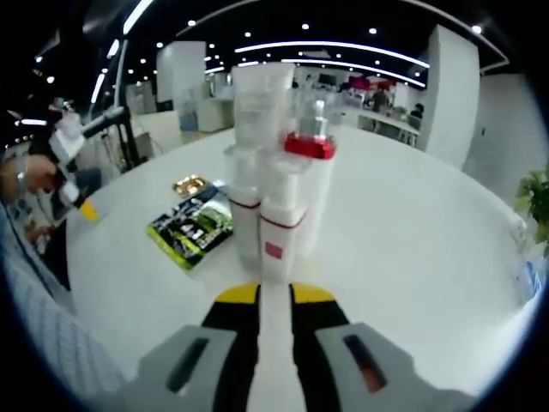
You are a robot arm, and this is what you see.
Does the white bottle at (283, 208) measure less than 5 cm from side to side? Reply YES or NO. YES.
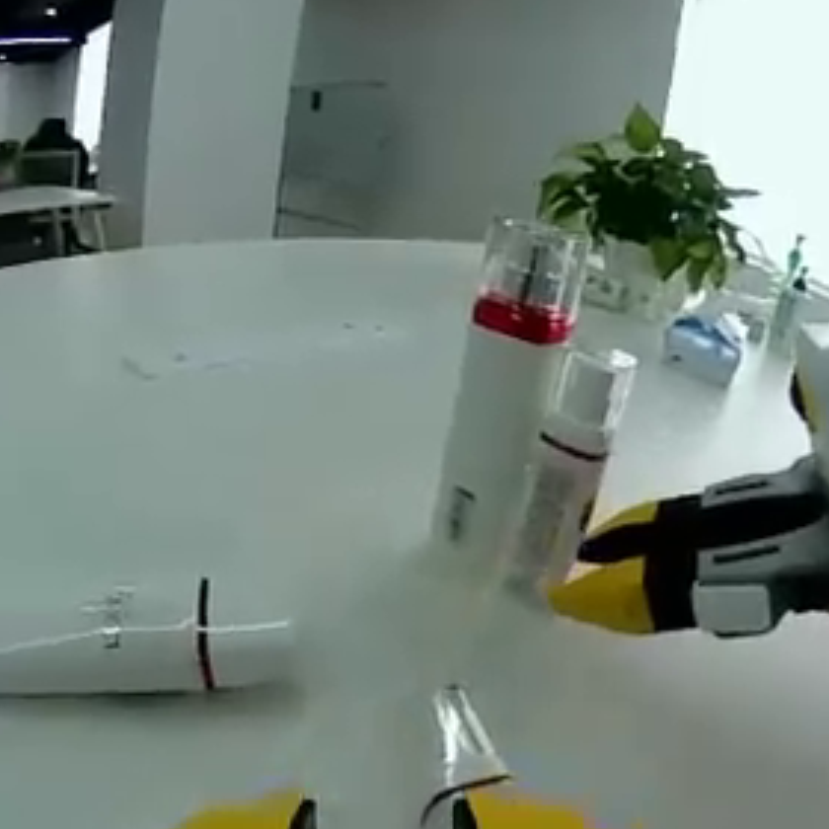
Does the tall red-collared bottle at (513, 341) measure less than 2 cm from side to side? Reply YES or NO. NO.
